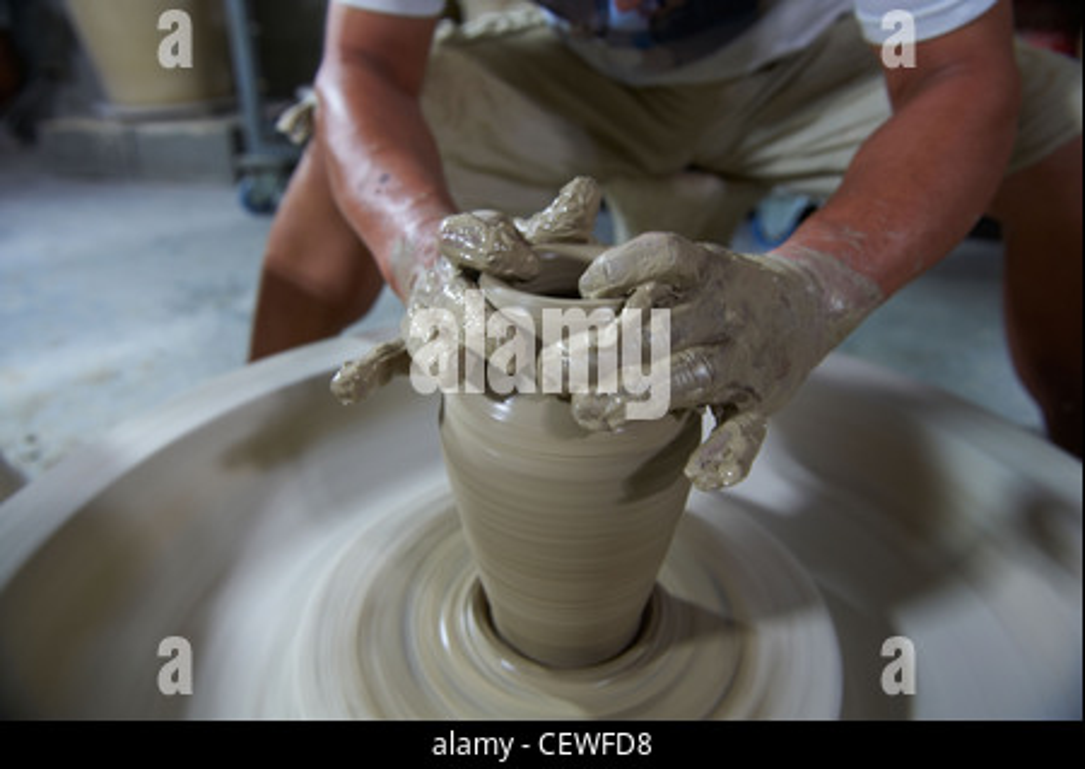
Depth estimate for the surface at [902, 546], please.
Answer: 800 millimetres
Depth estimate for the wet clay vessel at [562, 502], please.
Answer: 550 millimetres
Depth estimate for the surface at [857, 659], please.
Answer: 704 millimetres
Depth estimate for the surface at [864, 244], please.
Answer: 652 millimetres
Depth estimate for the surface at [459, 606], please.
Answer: 671 millimetres
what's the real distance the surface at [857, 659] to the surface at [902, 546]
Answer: 129 millimetres
